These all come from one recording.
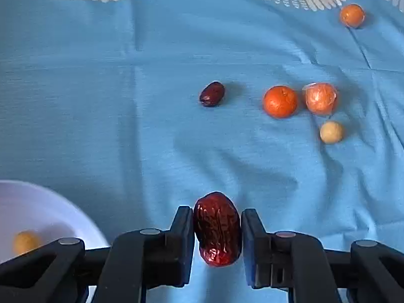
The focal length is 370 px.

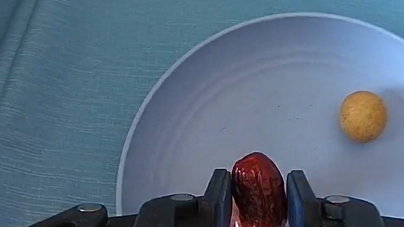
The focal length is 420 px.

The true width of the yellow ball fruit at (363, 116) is 2.6 cm.
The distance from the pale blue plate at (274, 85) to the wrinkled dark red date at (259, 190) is 9.6 cm.
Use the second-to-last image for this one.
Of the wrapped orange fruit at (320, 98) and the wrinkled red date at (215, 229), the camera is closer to the wrinkled red date.
